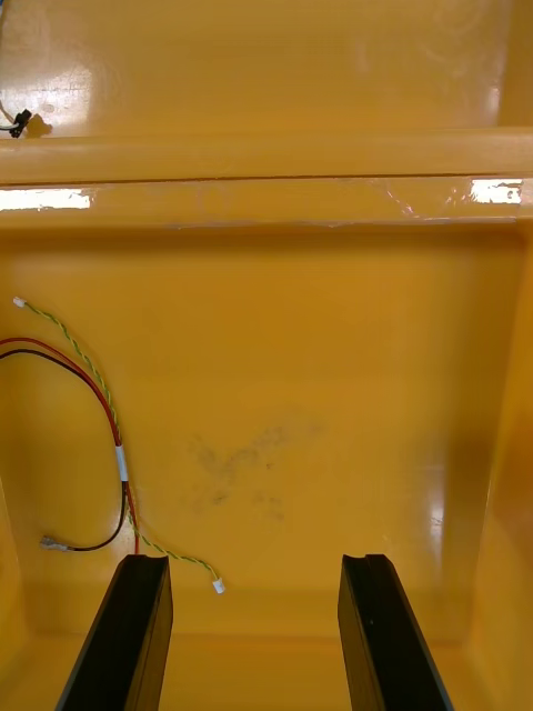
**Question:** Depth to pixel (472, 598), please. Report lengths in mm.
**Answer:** 282 millimetres

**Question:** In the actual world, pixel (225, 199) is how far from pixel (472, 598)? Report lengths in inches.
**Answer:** 11.4 inches

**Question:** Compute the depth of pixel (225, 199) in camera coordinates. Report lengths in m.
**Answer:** 0.159 metres

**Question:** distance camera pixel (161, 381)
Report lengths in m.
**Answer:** 0.248 metres

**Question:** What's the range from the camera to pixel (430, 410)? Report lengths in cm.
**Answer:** 24.7 centimetres

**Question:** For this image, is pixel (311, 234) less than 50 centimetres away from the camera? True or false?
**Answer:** true

